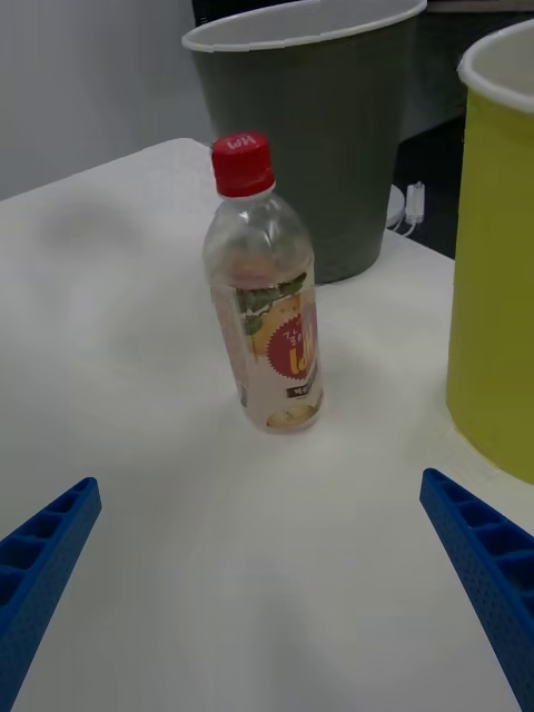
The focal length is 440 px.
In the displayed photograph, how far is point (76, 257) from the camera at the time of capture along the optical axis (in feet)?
1.980

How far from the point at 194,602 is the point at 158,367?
0.218 m

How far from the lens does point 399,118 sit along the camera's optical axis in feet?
1.278

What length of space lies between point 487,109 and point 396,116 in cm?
22.9

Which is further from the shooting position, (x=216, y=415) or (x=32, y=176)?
(x=32, y=176)

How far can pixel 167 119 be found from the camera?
1684 mm

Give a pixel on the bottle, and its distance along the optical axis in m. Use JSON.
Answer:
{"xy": [264, 324], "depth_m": 0.268}

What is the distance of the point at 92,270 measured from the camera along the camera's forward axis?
22.52 inches

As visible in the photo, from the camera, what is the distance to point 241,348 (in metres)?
0.287

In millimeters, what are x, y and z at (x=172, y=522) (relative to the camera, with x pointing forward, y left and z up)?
(305, 63, -114)

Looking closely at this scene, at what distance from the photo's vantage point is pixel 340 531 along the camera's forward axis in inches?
11.26

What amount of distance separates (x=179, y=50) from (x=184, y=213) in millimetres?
1319

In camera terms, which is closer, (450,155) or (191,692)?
(191,692)

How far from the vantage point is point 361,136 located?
14.43 inches

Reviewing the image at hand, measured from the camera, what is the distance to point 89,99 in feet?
4.931

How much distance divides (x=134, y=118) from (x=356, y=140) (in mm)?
1539

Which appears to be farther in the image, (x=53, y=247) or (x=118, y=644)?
(x=53, y=247)

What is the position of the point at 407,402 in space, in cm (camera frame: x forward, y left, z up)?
(35.2, -11.7, -3.5)
